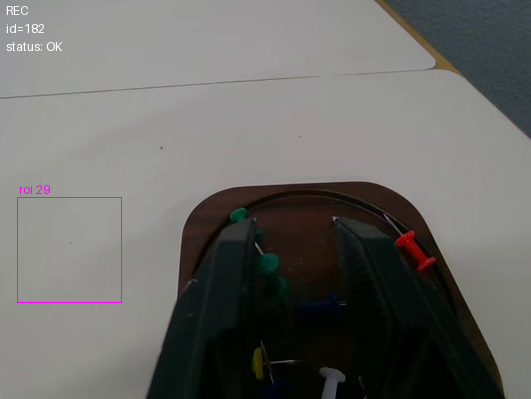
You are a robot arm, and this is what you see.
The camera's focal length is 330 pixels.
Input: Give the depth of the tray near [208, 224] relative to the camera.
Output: Looks like 0.128 m.
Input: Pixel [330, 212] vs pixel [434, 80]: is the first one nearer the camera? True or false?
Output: True.
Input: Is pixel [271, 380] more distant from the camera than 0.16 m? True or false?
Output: False.
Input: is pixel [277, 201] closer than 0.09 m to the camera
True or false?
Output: False.
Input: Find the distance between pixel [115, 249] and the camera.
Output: 0.135 m, roughly.
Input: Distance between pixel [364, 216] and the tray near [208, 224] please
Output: 0.064 m
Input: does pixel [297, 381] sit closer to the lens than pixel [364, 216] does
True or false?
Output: True.
